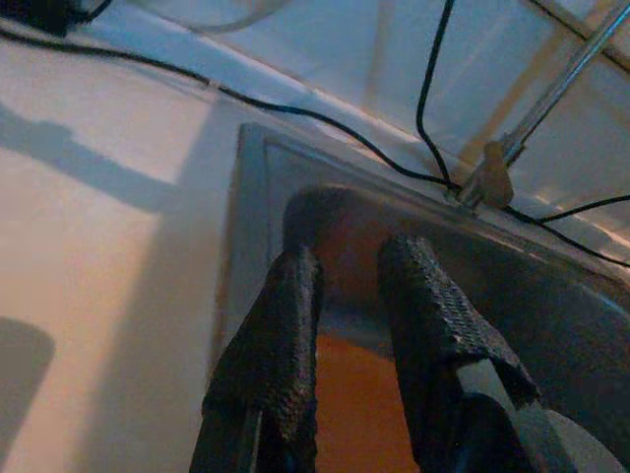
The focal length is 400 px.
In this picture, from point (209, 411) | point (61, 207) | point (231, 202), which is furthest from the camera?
point (231, 202)

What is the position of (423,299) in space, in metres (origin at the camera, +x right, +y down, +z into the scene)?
(0.019, 0.012, 0.073)

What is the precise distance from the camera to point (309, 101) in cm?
40.1

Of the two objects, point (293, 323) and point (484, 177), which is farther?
point (484, 177)

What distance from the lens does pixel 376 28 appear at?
37.3 cm

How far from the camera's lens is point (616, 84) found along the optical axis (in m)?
0.428

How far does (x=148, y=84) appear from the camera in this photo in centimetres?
31.1

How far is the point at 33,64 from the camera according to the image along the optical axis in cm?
25.7

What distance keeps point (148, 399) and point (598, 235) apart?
634mm

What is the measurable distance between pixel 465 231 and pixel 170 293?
32.0cm

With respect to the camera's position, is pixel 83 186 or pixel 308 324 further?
pixel 83 186

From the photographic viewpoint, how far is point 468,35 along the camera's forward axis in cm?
37.6

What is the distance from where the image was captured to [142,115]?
271mm

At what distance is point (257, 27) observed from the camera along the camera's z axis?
0.362 metres

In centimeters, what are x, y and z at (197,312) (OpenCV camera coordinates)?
(-4.9, 3.2, 16.3)

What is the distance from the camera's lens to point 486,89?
41.3cm

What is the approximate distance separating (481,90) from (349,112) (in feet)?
0.460

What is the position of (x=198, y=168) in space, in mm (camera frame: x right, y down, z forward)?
(-76, -43, 254)

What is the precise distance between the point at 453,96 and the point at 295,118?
0.167 metres

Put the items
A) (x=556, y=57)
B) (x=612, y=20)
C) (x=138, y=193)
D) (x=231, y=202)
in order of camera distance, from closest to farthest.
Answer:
(x=138, y=193) → (x=231, y=202) → (x=612, y=20) → (x=556, y=57)

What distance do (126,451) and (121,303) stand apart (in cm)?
5.6

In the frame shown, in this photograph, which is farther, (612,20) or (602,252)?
(602,252)
